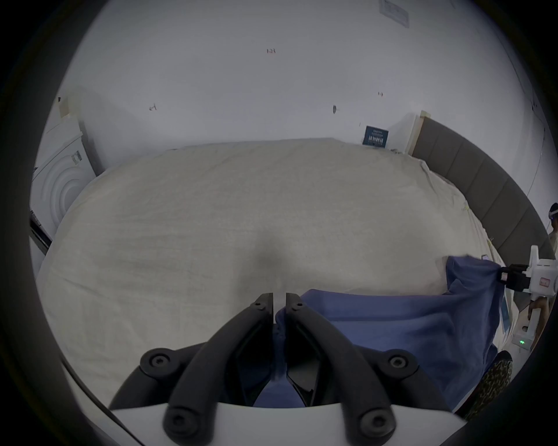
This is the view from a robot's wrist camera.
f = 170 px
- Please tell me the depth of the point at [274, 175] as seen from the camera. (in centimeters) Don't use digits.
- forty-eight centimetres
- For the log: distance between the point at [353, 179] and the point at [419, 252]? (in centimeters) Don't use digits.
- thirty centimetres
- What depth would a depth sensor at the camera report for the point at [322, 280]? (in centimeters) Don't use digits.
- twenty-six centimetres
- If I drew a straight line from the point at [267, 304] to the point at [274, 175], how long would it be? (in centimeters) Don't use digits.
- forty-four centimetres
